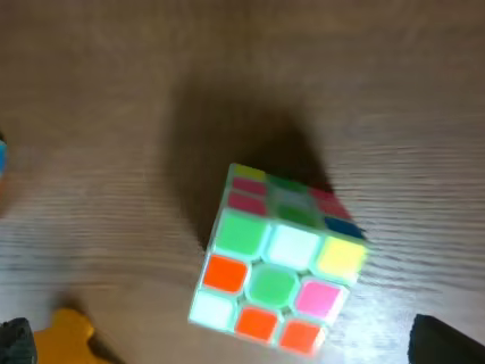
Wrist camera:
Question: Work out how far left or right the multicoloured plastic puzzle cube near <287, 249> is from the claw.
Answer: Right 1.1 in.

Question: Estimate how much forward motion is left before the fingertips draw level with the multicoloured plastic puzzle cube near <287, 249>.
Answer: 1.8 in.

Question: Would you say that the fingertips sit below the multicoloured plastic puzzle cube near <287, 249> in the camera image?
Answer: Yes.

